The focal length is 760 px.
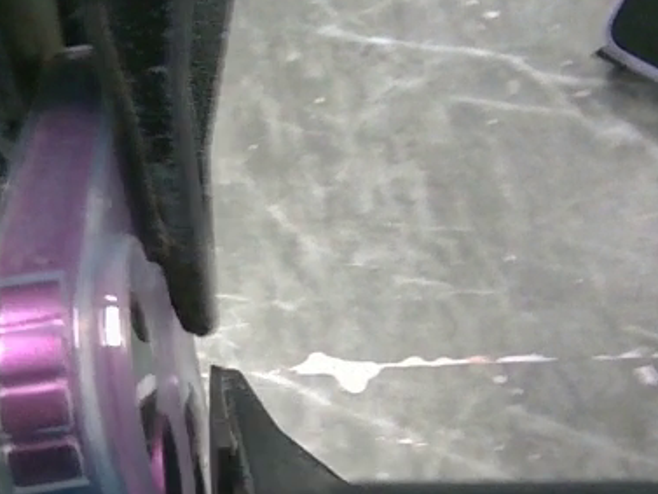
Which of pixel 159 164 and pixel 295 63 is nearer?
pixel 159 164

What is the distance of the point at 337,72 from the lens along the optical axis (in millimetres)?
427

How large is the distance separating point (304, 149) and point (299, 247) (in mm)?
57

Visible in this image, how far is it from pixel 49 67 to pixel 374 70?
13.88 inches

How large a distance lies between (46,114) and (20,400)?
3.6 centimetres

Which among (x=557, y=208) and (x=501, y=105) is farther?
(x=501, y=105)

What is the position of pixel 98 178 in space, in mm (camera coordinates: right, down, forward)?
(-23, -7, 73)

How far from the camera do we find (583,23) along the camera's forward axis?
42.4 cm

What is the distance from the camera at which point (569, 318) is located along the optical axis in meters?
0.360

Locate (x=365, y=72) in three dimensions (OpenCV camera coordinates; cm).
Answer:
(1.8, -9.4, 42.5)

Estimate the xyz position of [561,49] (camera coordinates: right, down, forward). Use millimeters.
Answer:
(117, -101, 419)

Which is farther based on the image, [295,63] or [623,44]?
[295,63]

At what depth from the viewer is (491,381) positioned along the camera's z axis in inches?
13.80

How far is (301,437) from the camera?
0.347 m

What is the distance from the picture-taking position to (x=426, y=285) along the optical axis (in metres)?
0.372

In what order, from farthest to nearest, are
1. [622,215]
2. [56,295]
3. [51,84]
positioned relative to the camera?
[622,215] → [51,84] → [56,295]

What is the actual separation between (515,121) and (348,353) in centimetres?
14.7

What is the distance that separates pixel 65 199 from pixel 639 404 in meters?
0.322

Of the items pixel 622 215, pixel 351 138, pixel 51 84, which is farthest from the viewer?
pixel 351 138

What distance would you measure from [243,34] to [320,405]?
22.4 cm

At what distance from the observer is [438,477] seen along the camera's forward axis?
335 millimetres

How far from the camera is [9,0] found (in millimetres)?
79

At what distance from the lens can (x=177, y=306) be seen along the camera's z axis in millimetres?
103
